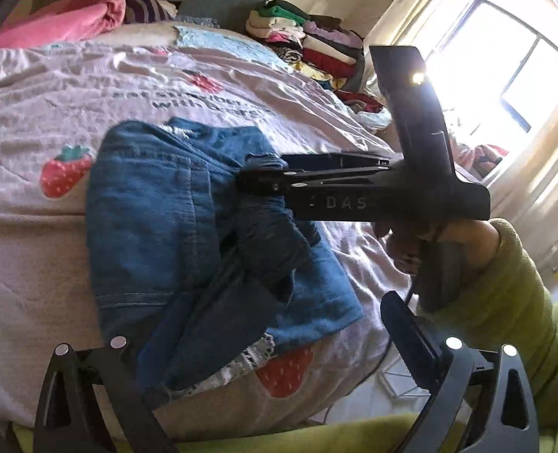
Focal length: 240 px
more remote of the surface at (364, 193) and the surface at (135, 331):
the surface at (364, 193)
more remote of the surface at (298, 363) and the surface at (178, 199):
the surface at (298, 363)
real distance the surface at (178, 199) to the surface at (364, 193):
0.10 metres
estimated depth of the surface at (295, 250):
0.13 metres
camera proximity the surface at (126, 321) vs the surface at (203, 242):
the surface at (126, 321)
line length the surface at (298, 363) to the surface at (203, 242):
0.12 metres
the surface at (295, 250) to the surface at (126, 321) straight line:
0.09 metres
